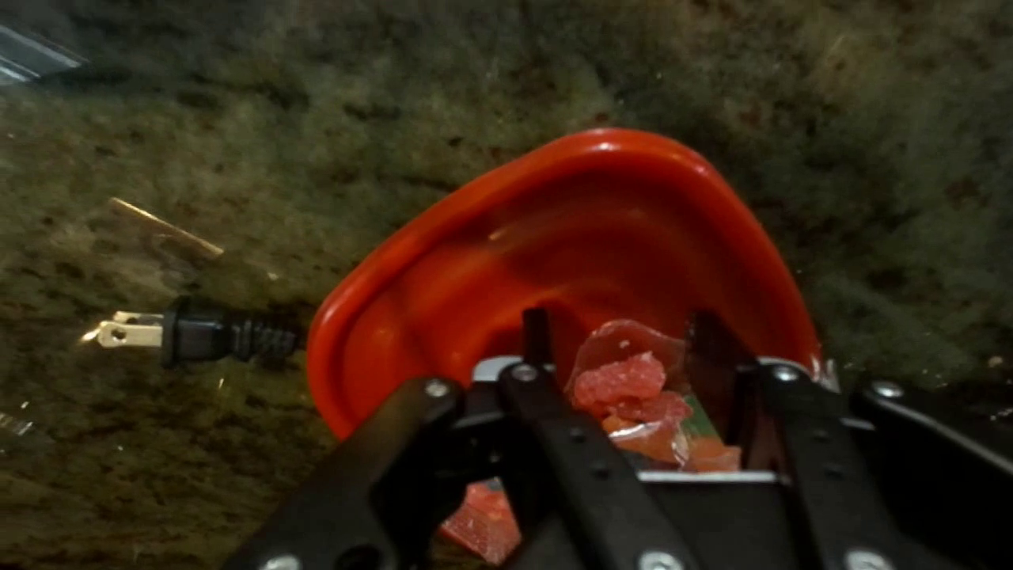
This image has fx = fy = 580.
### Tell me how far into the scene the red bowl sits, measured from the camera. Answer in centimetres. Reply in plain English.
About 17.2 cm from the camera.

